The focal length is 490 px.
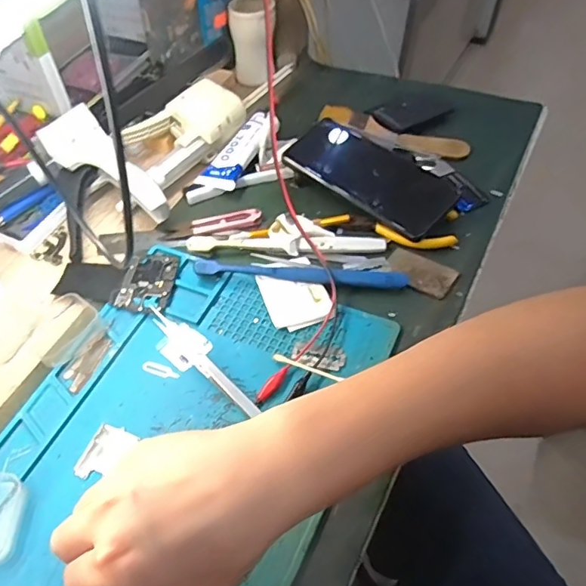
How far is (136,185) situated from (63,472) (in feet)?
0.92

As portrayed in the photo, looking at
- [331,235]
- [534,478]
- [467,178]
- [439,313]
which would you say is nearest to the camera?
[439,313]

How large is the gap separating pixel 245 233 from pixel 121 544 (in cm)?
33.2

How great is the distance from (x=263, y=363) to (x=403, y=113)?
0.36m

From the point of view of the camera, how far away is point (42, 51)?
0.56 meters

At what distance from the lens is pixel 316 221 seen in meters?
0.49

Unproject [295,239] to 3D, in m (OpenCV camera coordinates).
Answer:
(0.000, -0.046, 0.476)

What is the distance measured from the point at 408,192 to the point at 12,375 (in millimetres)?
399

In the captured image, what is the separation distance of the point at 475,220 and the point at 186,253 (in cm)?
27.5

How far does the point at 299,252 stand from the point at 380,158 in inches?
5.12

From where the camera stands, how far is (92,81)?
2.195 ft

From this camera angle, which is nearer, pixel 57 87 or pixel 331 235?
pixel 331 235

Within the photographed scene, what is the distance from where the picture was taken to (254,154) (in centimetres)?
55.5

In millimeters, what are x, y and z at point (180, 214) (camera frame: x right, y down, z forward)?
(-118, -78, 519)

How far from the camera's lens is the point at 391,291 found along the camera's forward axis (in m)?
0.45

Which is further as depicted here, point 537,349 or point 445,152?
point 445,152

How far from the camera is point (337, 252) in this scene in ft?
1.56

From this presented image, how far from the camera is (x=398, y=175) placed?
51.5cm

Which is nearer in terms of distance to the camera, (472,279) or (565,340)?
(565,340)

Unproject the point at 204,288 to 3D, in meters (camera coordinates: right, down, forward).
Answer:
(-0.083, -0.003, 0.452)

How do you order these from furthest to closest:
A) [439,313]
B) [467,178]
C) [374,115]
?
[374,115], [467,178], [439,313]

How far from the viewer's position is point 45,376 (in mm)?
385

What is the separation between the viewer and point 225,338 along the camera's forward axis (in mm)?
417
